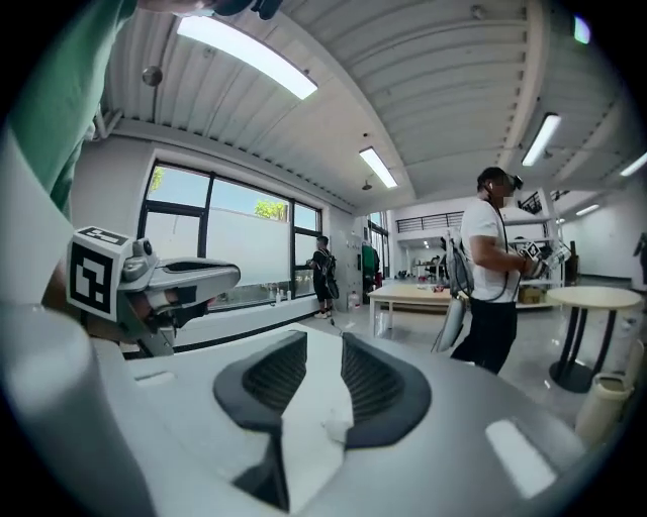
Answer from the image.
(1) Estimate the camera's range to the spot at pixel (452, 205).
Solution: Around 3.65 m.
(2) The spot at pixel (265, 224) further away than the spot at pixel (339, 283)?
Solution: No.
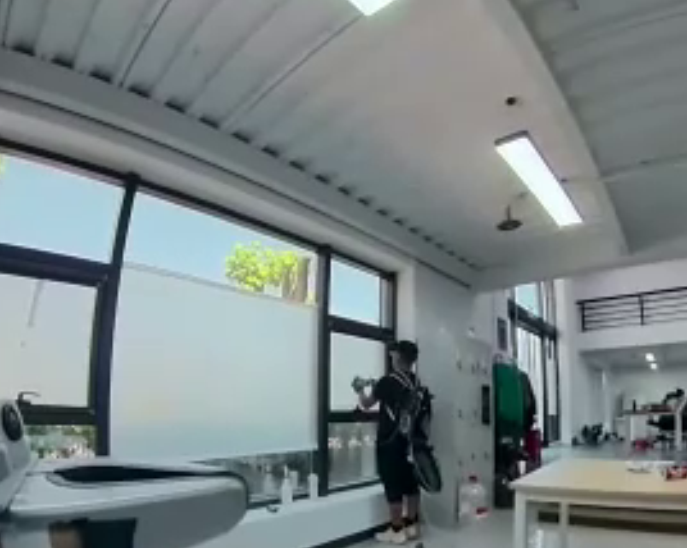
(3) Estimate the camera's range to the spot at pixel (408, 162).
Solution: Around 2.90 m.
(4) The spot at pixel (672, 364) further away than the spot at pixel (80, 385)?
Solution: Yes.
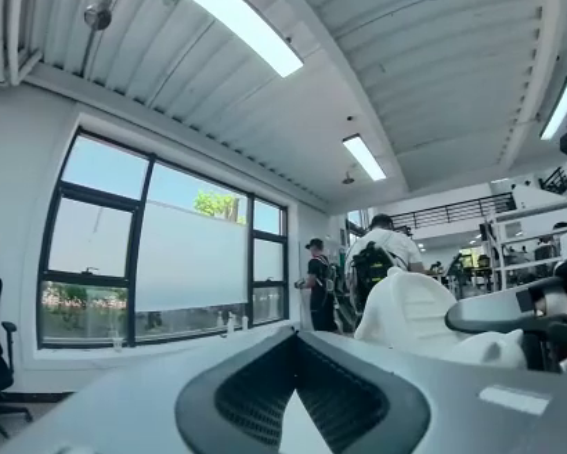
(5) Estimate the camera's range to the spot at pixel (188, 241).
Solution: Around 2.44 m.
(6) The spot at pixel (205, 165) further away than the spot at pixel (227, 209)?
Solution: No.
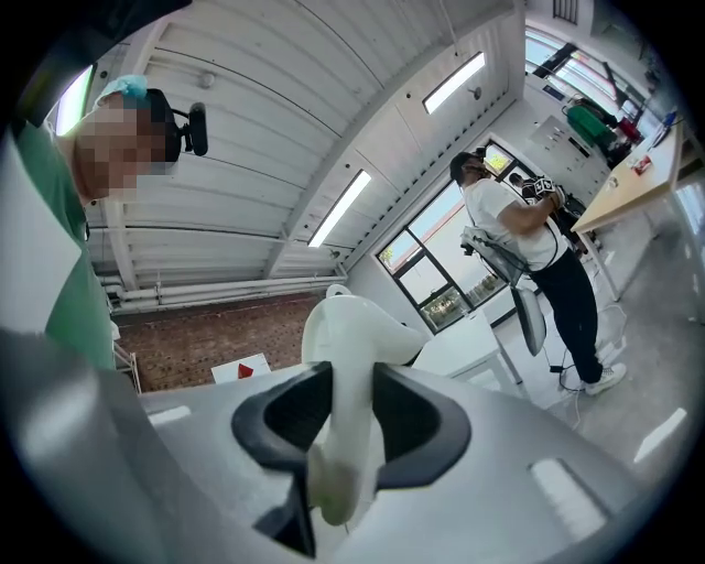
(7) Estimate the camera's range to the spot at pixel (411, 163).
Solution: Around 2.31 m.
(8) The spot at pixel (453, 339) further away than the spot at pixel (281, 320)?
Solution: No.
